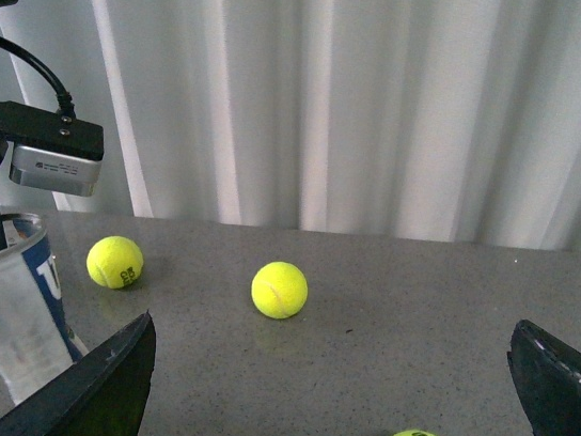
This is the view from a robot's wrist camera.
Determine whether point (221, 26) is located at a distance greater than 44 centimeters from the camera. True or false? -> True.
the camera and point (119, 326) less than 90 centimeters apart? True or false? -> True.
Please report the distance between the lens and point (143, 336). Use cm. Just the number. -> 9
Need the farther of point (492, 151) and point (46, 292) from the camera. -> point (492, 151)
